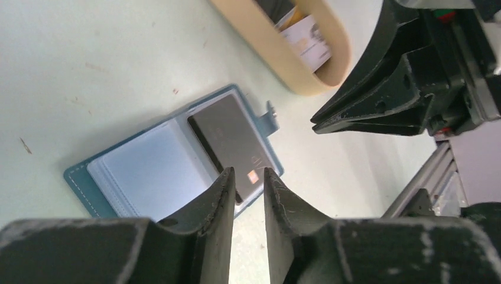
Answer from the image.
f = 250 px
Q: Is the black VIP credit card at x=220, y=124 inside 13 cm of the manipulator's finger tips?
(a) No (b) Yes
A: b
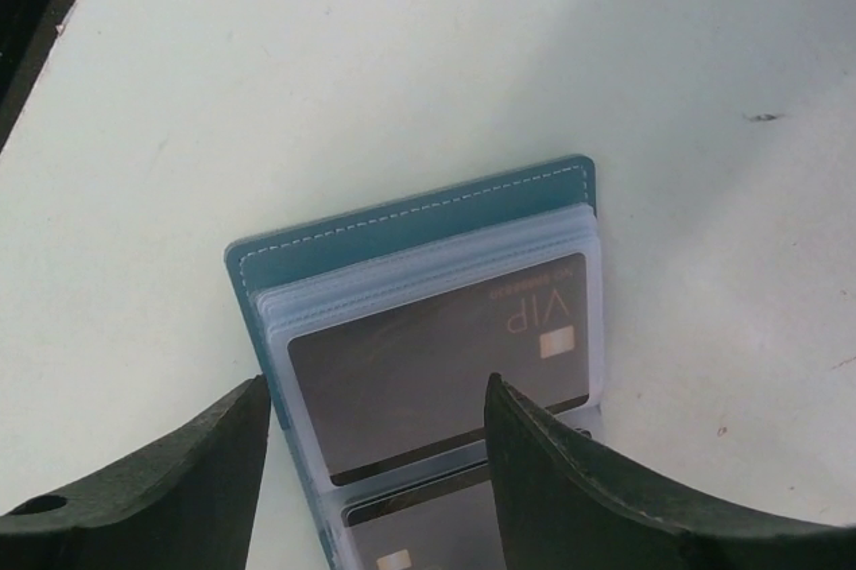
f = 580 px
Q: Is the card holder at x=425, y=293 inside 5 cm of the manipulator's finger tips?
(a) Yes (b) No
A: a
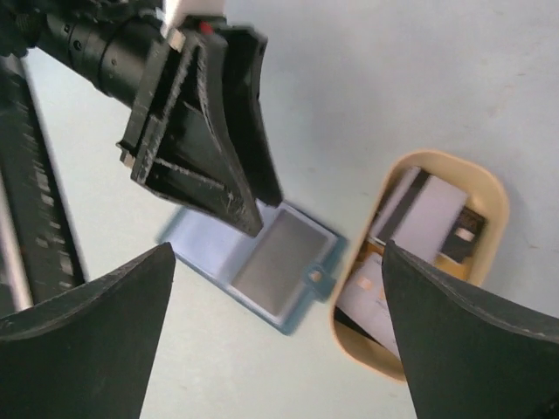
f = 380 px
Q: Is the beige tray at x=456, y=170 inside 9.7 cm of the manipulator's finger tips?
(a) Yes (b) No
A: b
